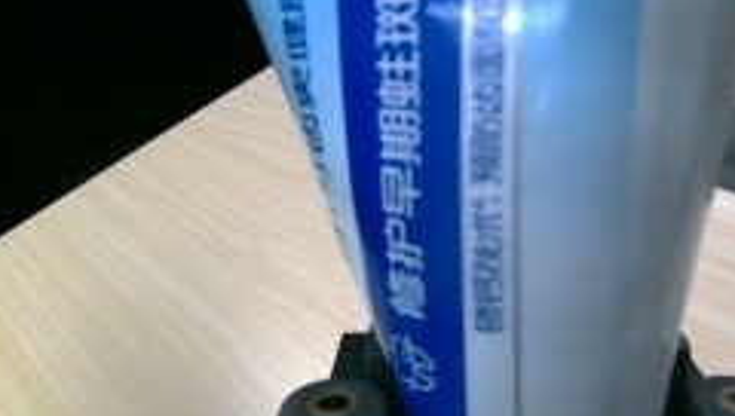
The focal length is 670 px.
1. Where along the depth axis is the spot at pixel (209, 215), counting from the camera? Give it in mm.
441 millimetres
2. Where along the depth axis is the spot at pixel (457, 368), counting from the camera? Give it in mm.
62 millimetres
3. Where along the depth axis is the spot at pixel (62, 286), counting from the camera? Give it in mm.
425 millimetres
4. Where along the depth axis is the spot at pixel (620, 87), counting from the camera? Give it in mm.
48 millimetres
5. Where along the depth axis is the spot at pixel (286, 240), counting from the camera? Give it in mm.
403 millimetres
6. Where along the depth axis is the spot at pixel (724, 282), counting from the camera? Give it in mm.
296 millimetres
